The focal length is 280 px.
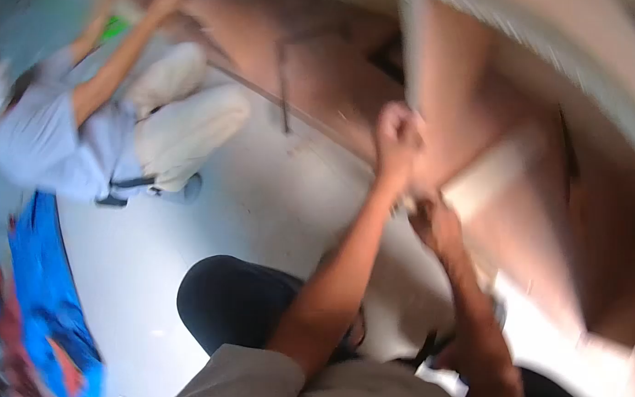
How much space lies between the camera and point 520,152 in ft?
1.852

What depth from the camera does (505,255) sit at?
55.1cm

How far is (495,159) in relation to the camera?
1.947 feet

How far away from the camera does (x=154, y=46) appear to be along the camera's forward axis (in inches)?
30.04

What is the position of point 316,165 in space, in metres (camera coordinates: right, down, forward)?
(-0.004, -0.099, 0.847)

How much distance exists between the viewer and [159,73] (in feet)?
2.469

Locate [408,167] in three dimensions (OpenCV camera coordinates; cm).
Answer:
(13.9, -4.9, 41.4)

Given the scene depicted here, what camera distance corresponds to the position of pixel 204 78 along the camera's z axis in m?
0.951

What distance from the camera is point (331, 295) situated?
37.4cm

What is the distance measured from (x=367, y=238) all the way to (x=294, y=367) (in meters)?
0.208

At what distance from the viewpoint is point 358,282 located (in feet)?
1.294

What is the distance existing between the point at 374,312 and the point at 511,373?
473 mm

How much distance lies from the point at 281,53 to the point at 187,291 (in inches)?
31.16

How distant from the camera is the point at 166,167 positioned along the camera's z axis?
29.21 inches

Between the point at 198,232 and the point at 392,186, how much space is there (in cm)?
75.1

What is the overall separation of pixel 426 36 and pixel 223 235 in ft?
2.714

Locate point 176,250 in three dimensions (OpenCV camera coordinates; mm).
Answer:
(-543, 194, 981)
